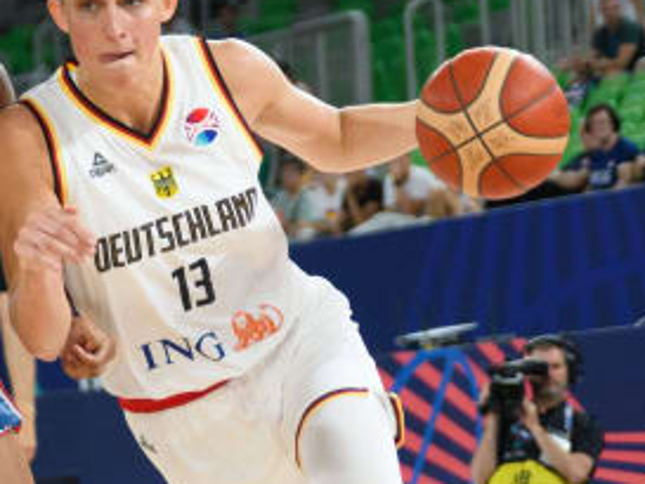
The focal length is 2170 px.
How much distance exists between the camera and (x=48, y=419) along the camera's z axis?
1264 centimetres

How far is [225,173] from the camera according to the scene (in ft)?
15.4

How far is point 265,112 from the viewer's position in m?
4.87

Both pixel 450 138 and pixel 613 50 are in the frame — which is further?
pixel 613 50

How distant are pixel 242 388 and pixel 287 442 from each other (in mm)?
153

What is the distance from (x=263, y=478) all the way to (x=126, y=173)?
717 mm

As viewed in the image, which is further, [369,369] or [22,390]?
[22,390]

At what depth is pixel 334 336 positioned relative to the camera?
4657 millimetres

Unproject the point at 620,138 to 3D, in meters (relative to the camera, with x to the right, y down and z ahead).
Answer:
(1.65, -0.58, 12.23)

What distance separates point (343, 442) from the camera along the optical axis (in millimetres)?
4413

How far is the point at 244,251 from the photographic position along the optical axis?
4644 millimetres

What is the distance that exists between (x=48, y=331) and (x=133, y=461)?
7887mm

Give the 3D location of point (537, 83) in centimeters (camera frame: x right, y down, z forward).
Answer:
(47, -34, 479)

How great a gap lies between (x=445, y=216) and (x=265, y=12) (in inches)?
384

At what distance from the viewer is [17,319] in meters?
4.38

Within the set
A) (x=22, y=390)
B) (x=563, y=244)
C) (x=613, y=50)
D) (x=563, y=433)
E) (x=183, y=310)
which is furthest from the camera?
(x=613, y=50)

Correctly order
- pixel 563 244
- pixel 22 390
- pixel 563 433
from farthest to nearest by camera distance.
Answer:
pixel 563 244
pixel 563 433
pixel 22 390

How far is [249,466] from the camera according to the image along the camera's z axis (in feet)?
15.2

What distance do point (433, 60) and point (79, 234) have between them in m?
13.4

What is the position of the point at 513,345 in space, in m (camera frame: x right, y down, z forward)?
(0.91, 0.50, 10.44)

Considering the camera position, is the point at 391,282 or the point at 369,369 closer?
the point at 369,369

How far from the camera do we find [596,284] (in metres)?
11.4

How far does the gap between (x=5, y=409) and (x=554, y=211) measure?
738 centimetres
